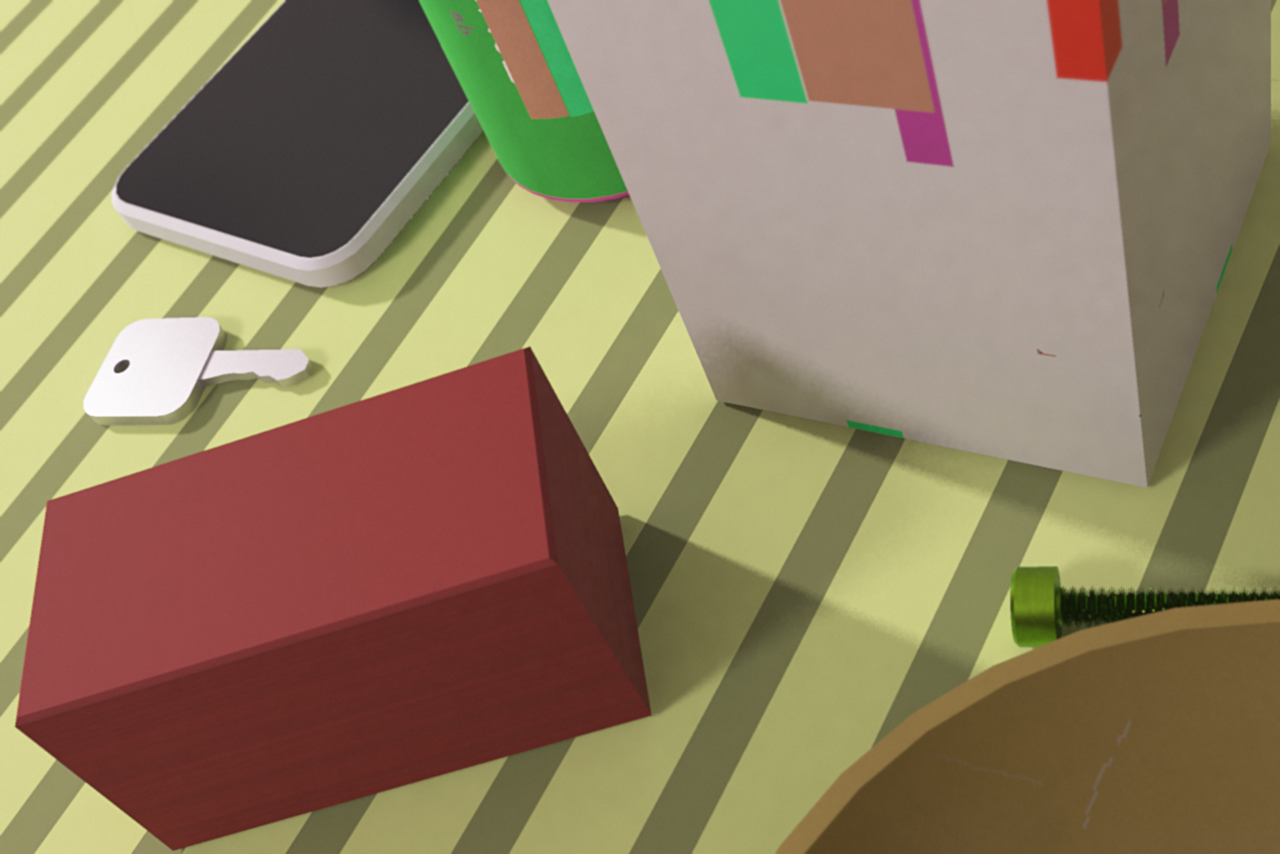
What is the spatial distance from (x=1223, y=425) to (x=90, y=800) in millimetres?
189

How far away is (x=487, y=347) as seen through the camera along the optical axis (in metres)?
0.297

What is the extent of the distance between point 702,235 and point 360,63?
14.8 centimetres

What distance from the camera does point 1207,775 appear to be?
0.632ft

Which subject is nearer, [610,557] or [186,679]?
[186,679]

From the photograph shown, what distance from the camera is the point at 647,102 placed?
8.46 inches

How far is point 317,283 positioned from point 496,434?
11.1cm

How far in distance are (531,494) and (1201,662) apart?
87 mm

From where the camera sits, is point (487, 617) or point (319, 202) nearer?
point (487, 617)

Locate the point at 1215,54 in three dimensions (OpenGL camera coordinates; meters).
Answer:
(0.080, 0.052, -0.220)

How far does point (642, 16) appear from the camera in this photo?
202 mm

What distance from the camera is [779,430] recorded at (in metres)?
0.264

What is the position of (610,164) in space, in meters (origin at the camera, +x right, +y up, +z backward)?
(-0.006, 0.049, -0.299)

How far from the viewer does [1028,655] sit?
19.2 cm

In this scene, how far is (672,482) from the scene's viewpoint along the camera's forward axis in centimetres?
26.4

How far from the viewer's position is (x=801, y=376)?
25.3 centimetres

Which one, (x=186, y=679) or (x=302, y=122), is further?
(x=302, y=122)

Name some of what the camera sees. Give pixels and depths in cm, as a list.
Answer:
- bolt (1062,607): 21.9 cm
